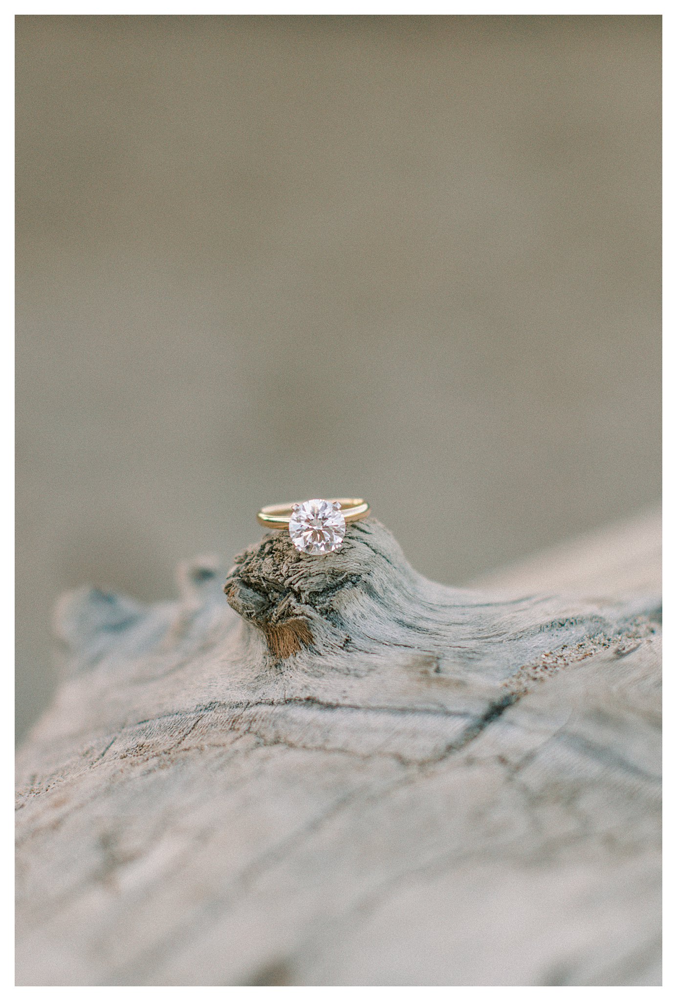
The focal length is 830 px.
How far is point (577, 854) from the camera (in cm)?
10.0
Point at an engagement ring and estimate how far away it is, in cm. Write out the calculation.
Location: (315, 522)
Opposite edges: (259, 524), (365, 516)
Size in pixels = √((365 − 259)² + (524 − 516)²) = 106 px
True size ≈ 1.8 cm
Distance = focal length × true size / size in pixels = 830 × 1.8 / 106 = 14.1 cm
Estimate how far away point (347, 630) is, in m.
0.13
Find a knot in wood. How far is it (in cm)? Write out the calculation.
Location: (310, 587)
Opposite edges: (235, 611), (402, 556)
Size in pixels = √((402 − 235)² + (611 − 556)²) = 176 px
True size ≈ 2.9 cm
Distance = focal length × true size / size in pixels = 830 × 2.9 / 176 = 13.7 cm
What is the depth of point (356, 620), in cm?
13.5
